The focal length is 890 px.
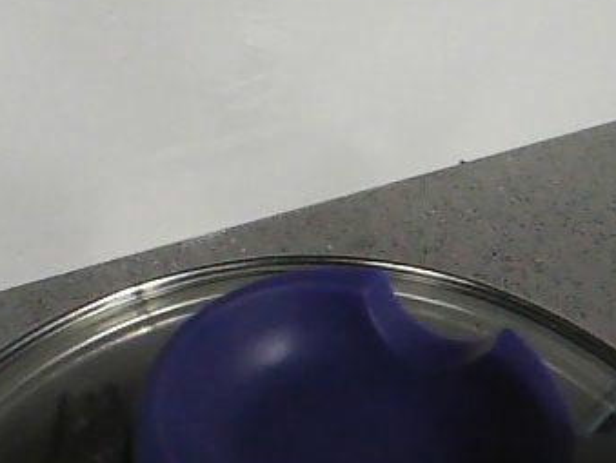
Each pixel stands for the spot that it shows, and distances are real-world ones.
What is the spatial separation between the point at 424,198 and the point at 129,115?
176 millimetres

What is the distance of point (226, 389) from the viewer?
0.13 meters

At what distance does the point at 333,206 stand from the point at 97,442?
0.39 m

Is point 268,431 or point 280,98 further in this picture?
point 280,98

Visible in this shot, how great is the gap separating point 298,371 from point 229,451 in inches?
0.68

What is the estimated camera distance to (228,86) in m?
0.41

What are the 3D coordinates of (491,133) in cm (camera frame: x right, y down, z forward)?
(10.8, -5.8, 51.9)

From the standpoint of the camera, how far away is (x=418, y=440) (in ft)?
0.43

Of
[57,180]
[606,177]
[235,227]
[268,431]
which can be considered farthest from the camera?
[606,177]

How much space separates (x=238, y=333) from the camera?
137 millimetres

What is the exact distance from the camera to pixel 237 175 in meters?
0.44

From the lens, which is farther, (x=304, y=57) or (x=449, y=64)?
(x=449, y=64)

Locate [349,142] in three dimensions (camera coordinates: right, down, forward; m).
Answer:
(0.022, -0.047, 0.466)

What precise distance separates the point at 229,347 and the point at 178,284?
0.260 feet

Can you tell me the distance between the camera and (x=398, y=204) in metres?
0.49

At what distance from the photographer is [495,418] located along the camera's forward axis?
0.431 ft

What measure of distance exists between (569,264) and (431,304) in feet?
0.91

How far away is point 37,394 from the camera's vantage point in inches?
7.51

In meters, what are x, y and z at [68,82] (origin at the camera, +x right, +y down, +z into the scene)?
(-0.095, -0.060, 0.368)

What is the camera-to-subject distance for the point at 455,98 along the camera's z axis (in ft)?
1.59

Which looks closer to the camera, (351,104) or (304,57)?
(304,57)

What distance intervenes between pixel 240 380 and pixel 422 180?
383mm

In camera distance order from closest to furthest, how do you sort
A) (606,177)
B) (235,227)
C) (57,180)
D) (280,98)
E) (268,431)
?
(268,431) → (57,180) → (280,98) → (235,227) → (606,177)
